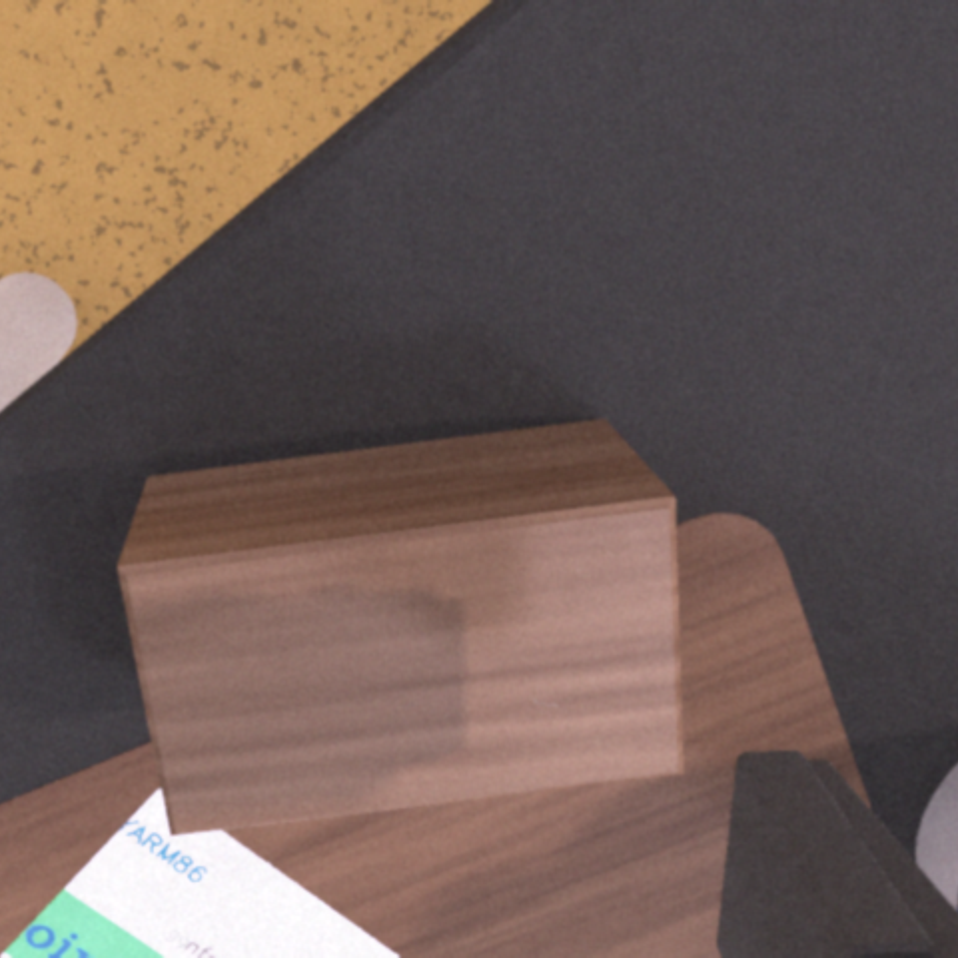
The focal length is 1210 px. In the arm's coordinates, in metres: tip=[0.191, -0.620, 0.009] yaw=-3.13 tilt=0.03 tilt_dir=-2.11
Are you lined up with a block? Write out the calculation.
Block: at (406, 625)
Where the gripper would land: (318, 673)
Offset right in the image ~ 0.012 m
Offset up in the image ~ 0.007 m
Image right, in the arm's axes = (cos(yaw), sin(yaw)) = (cos(-3.13), sin(-3.13)) = (-1.000, -0.012)
Image up, in the arm's axes = (-sin(yaw), cos(yaw)) = (0.012, -1.000)
Move = offset right * image right + offset up * image up = 0.012 * (-1.000, -0.012) + 0.007 * (0.012, -1.000) = (-0.012, -0.007) m
Target = tip + move = (0.191, -0.620) + (-0.012, -0.007) = (0.179, -0.627) m
Length of the move = sqrt((-0.012)**2 + (-0.007)**2) = 0.014 m
Lined up (within 0.02 m)? 0.014 < 0.02, so yes
